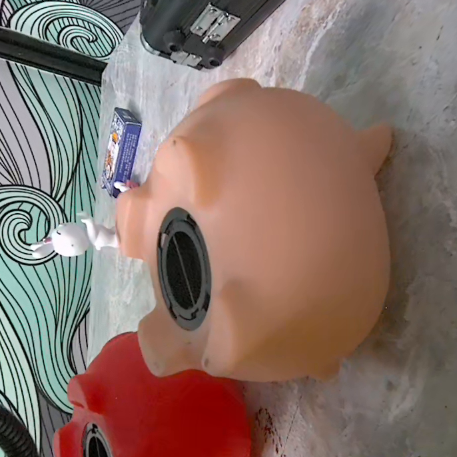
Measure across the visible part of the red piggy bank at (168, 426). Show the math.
Physical size ≈ 11.8 cm
Edges: (53, 449), (246, 412)
Size in pixels = √((246 − 53)² + (449 − 412)²) = 197 px
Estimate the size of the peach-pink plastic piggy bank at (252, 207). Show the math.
Physical size ≈ 10.2 cm
Edges: (250, 380), (255, 81)
Size in pixels = √((255 − 250)² + (380 − 81)²) = 299 px
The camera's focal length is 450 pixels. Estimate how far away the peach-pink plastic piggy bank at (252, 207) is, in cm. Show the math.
Depth = focal length × physical size ÷ size in pixels = 450 × 10.2 ÷ 299 = 15.4 cm
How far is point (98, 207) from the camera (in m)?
0.70
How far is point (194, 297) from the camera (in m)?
0.17
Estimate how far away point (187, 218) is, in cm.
16.3
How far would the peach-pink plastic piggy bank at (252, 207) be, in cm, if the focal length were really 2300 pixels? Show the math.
Depth = focal length × physical size ÷ size in pixels = 2300 × 10.2 ÷ 299 = 78.5 cm
